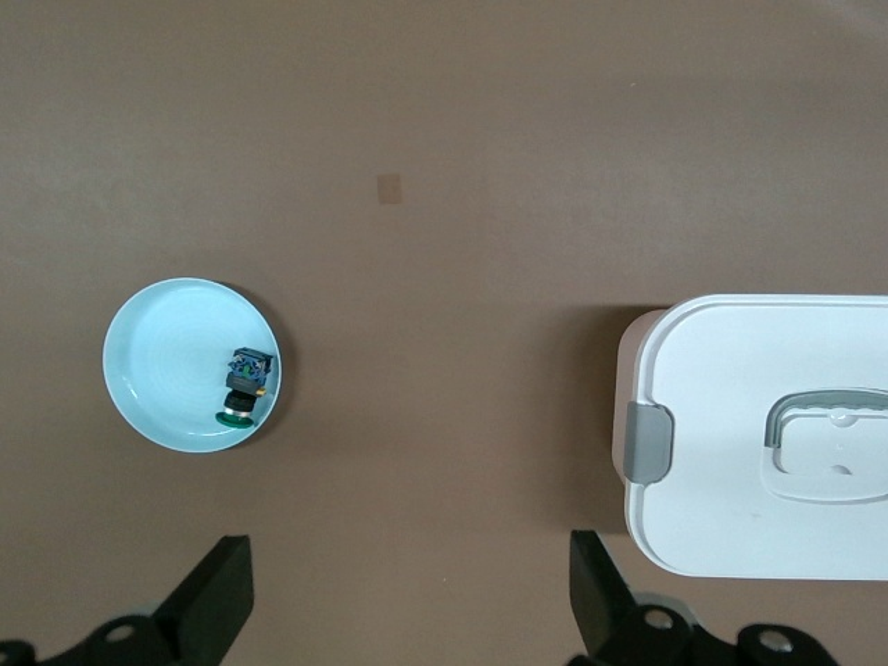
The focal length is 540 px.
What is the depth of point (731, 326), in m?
0.415
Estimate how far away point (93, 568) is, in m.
0.608
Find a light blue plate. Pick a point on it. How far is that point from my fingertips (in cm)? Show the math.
Where the fingertips would meet: at (414, 542), depth ~ 16.4 cm
Light blue plate: at (174, 336), depth ~ 56.8 cm
Ahead = object depth - fingertip depth = 56.8 - 16.4 = 40.4 cm
Right of the fingertips ~ -28.1 cm
Down from the fingertips ~ -6.5 cm
Total distance = sqrt(ahead**2 + right**2 + down**2) = sqrt(40.4**2 + (-28.1)**2 + (-6.5)**2) = 49.6 cm
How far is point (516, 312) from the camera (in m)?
0.568
